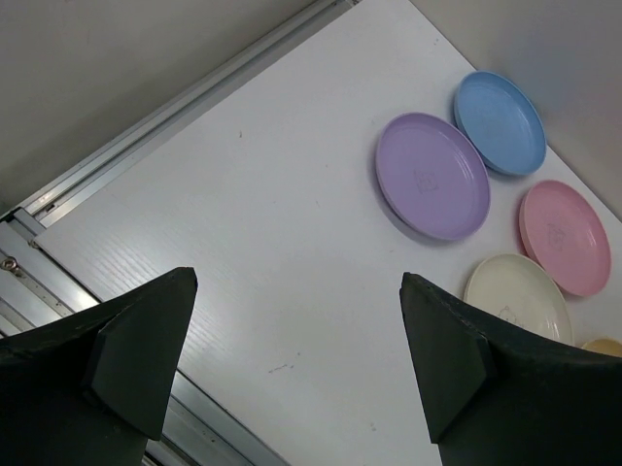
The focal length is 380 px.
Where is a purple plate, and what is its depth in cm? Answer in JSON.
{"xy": [432, 177], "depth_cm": 56.2}
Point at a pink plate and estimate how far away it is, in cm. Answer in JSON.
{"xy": [562, 232], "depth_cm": 64.1}
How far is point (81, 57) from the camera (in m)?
0.326
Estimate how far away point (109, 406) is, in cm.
8.8
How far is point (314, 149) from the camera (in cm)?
50.3
